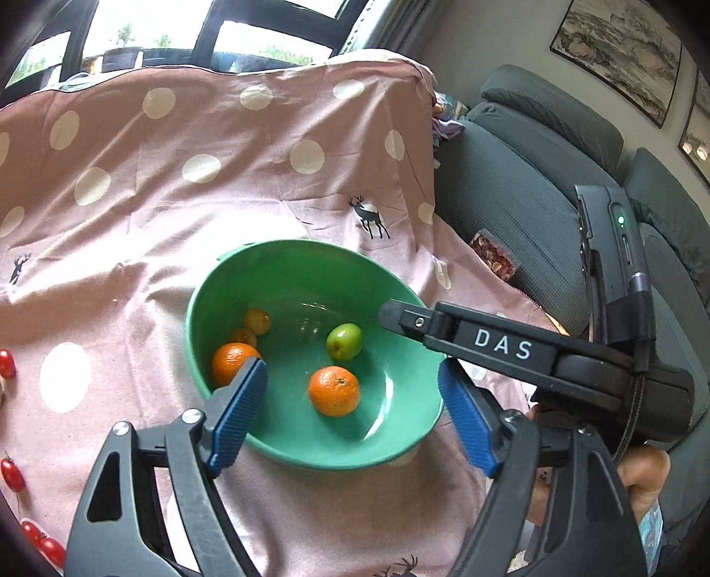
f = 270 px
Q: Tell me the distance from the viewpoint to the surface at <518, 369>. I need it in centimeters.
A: 7.6
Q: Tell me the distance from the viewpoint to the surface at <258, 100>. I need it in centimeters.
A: 41.5
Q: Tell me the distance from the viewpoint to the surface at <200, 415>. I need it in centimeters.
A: 7.1
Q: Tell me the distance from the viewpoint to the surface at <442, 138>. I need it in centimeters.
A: 67.8
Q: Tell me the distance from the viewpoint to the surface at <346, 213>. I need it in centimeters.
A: 48.6
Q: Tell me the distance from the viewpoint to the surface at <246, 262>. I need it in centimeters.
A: 22.4
